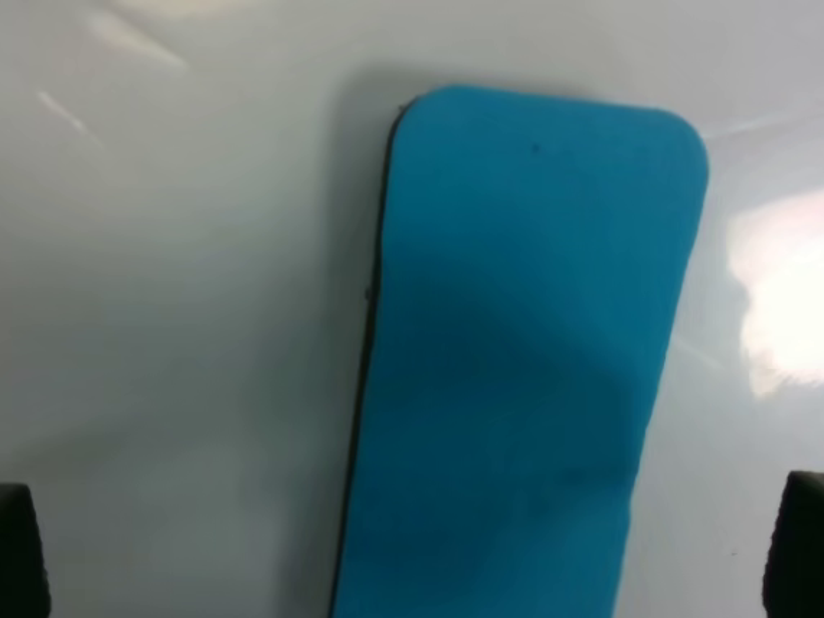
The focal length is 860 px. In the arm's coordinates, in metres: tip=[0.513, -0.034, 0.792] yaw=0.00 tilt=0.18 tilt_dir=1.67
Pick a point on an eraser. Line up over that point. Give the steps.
Eraser: at (525, 391)
Spot straight below the gripper: (407, 504)
Error right in the picture ~ 0.019 m
Error up in the picture ~ 0.019 m
Picture right, in the arm's axes = (cos(yaw), sin(yaw)) = (cos(0.00), sin(0.00)) = (1.000, 0.000)
Picture up, in the arm's axes = (-sin(yaw), cos(yaw)) = (0.000, 1.000)
Move = error right * picture right + error up * picture up = 0.019 * (1.000, 0.000) + 0.019 * (0.000, 1.000) = (0.019, 0.019) m
Target = tip + move = (0.513, -0.034) + (0.019, 0.019) = (0.532, -0.015) m
Length of the move = sqrt(0.019**2 + 0.019**2) = 0.027 m
Lined up already (within 0.02 m)? 0.027 >= 0.02, so no
